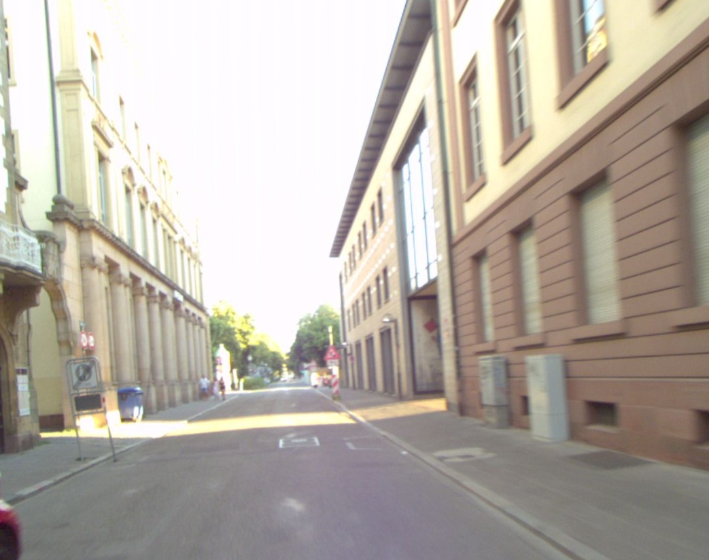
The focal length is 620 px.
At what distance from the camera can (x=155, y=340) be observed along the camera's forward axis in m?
31.1

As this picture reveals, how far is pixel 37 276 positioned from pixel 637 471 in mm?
13200

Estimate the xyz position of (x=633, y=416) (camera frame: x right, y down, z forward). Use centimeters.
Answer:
(370, 187, 849)

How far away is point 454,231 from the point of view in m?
17.4

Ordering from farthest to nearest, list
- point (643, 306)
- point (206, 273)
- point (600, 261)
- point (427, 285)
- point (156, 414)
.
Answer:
point (206, 273)
point (156, 414)
point (427, 285)
point (600, 261)
point (643, 306)

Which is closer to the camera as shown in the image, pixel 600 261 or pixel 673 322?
pixel 673 322

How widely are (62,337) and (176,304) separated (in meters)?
19.5

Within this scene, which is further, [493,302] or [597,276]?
[493,302]

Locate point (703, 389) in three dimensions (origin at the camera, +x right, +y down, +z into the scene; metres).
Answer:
(3.87, 1.27, 7.20)

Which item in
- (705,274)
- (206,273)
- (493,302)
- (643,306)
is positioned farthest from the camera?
(206,273)

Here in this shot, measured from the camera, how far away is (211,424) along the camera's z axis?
22274mm

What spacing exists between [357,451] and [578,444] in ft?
14.0

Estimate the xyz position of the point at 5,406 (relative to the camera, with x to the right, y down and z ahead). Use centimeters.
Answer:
(-843, 301, 1387)

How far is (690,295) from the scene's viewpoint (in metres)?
7.57

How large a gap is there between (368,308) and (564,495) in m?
29.0

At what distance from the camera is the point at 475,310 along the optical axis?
1562cm

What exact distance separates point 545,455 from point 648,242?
368 cm

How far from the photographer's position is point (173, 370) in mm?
33926

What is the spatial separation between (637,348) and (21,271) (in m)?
12.0

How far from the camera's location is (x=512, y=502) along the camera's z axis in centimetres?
705

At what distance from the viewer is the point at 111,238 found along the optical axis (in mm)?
23217

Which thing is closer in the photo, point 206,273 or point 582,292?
point 582,292

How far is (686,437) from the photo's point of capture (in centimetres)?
738
